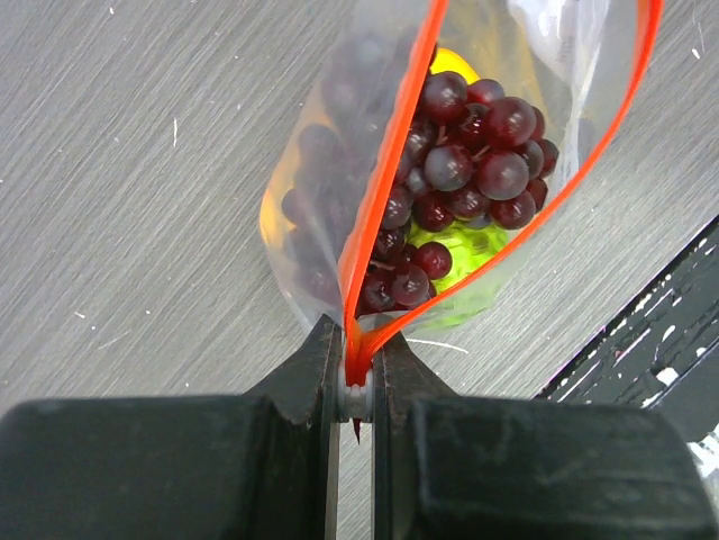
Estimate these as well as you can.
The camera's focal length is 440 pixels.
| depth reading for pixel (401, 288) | 20.4 cm. |
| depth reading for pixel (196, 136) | 38.0 cm. |
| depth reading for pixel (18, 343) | 40.6 cm. |
